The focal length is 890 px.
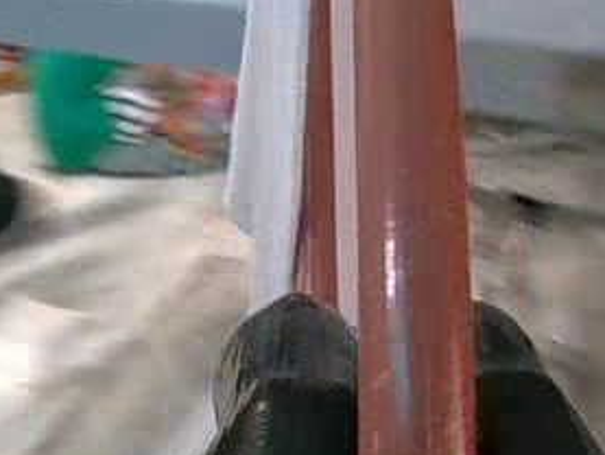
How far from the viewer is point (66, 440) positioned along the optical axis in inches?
48.03

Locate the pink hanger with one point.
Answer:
(402, 178)

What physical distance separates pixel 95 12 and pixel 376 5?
18.74 inches

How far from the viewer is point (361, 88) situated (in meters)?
0.077

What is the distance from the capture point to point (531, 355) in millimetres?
76

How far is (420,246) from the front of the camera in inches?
2.65

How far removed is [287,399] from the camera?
2.64 inches

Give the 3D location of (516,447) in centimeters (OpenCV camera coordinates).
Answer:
(1.5, 1.6, 6.3)

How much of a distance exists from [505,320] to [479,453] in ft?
0.067

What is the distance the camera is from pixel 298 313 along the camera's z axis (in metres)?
0.087

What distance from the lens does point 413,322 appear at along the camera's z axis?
64mm

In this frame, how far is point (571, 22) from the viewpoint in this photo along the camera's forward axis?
481mm

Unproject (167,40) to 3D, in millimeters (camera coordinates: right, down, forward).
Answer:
(-76, -104, 513)
